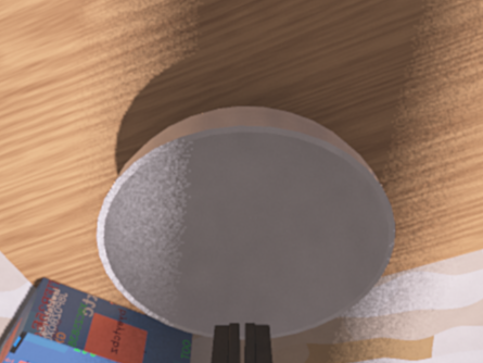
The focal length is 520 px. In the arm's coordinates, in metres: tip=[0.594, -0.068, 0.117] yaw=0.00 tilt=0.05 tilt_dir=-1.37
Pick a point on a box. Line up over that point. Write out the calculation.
Box: at (87, 352)
Spot straight below the gripper: (240, 35)
Offset right in the image ≈ -0.096 m
Offset up in the image ≈ -0.187 m
Image right, in the arm's axes = (cos(yaw), sin(yaw)) = (cos(0.00), sin(0.00)) = (1.000, 0.000)
Image up, in the arm's axes = (-sin(yaw), cos(yaw)) = (0.000, 1.000)
Move = offset right × image right + offset up × image up = -0.096 × (1.000, 0.000) + (-0.187) × (0.000, 1.000) = (-0.096, -0.187) m
New position = tip + move = (0.594, -0.068) + (-0.096, -0.187) = (0.498, -0.255) m
Length of the move = √((-0.096)² + (-0.187)²) = 0.210 m
Lined up before the move (within 0.02 m)? 0.210 ≥ 0.02, so no
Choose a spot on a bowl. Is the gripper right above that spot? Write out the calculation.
Bowl: at (245, 224)
Spot straight below the gripper: (240, 35)
Offset right in the image ≈ 0.001 m
Offset up in the image ≈ -0.116 m
Image right, in the arm's axes = (cos(yaw), sin(yaw)) = (cos(0.00), sin(0.00)) = (1.000, 0.000)
Image up, in the arm's axes = (-sin(yaw), cos(yaw)) = (0.000, 1.000)
Move = offset right × image right + offset up × image up = 0.001 × (1.000, 0.000) + (-0.116) × (0.000, 1.000) = (0.001, -0.116) m
New position = tip + move = (0.594, -0.068) + (0.001, -0.116) = (0.595, -0.184) m
Length of the move = √(0.001² + (-0.116)²) = 0.116 m
Lined up (within 0.02 m)? 0.116 ≥ 0.02, so no
